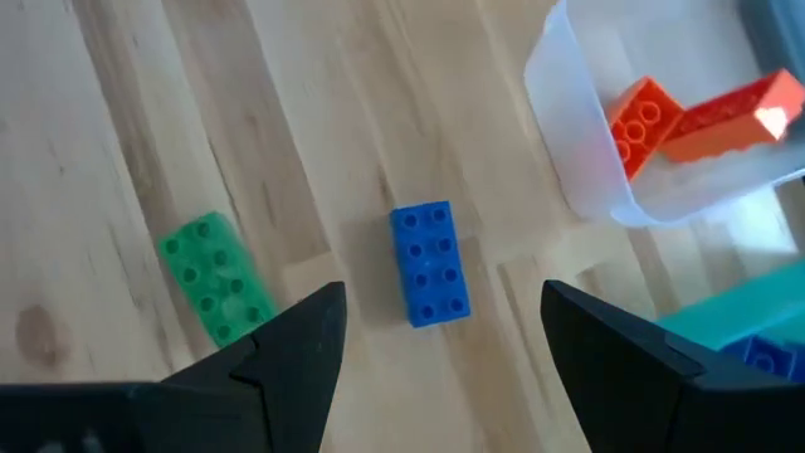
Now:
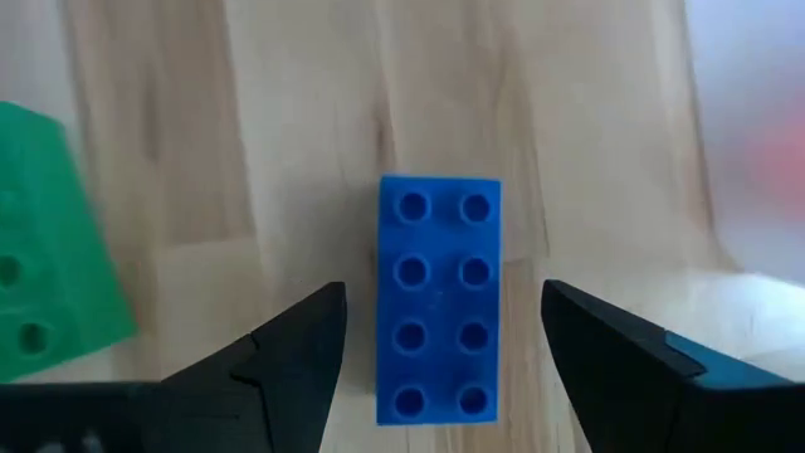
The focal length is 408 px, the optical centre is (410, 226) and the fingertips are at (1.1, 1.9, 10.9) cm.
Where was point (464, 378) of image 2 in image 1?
[449, 294]
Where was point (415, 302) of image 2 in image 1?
[419, 264]
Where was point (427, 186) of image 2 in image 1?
[414, 210]
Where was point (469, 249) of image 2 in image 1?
[440, 235]
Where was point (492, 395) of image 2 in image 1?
[465, 300]
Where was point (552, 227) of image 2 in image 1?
[482, 217]
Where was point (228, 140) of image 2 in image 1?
[308, 205]
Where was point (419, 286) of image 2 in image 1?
[420, 256]
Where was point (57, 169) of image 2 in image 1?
[234, 238]
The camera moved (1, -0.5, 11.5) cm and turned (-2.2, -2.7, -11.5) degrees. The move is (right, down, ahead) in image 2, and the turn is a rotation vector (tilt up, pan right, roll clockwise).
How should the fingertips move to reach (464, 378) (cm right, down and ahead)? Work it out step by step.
Match in image 1: (449, 294)
Lens distortion: small
Corrected for the turn = (449, 294) rotated by (2.2, 2.7, 11.5) degrees = (455, 287)
Disparity in y = 287 - 378 = -91 px
Pixels from centre = 287 - 226 = 61 px
Depth = (focal length * move down - pixels from centre * move ahead) / disparity = (408 * (-0.5) - 61 * 11.5) / (-91) = (-204 - 701.5) / (-91) = -905.5 / (-91) = 10.0 cm
Right of the camera = (x - centre x) * depth / focal length = (464 - 410) * 10.0 / 408 = 1.3 cm
Down from the camera = (y - centre y) * depth / focal length = (378 - 226) * 10.0 / 408 = 3.7 cm
From the fingertips = (right, down, depth) - fingertips = (1.3, 3.7, 10.0) - (1.1, 1.9, 10.9) = (0.2, 1.8, -0.9) cm
Would closing now pinch that exact spot? maybe
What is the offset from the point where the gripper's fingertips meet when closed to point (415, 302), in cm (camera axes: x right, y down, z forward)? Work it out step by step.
Match in image 1: (419, 264)
Lens distortion: small
Corrected for the turn = (419, 264) rotated by (2.2, 2.7, 11.5) degrees = (432, 251)
Disparity in y = 251 - 302 = -51 px
Pixels from centre = 251 - 226 = 25 px
Depth = (focal length * move down - pixels from centre * move ahead) / disparity = (408 * (-0.5) - 25 * 11.5) / (-51) = (-204 - 287.5) / (-51) = -491.5 / (-51) = 9.6 cm
Right of the camera = (x - centre x) * depth / focal length = (415 - 410) * 9.6 / 408 = 0.1 cm
Down from the camera = (y - centre y) * depth / focal length = (302 - 226) * 9.6 / 408 = 1.8 cm
From the fingertips = (right, down, depth) - fingertips = (0.1, 1.8, 9.6) - (1.1, 1.9, 10.9) = (-1.0, -0.1, -1.3) cm
Would closing now pinch that exact spot? yes
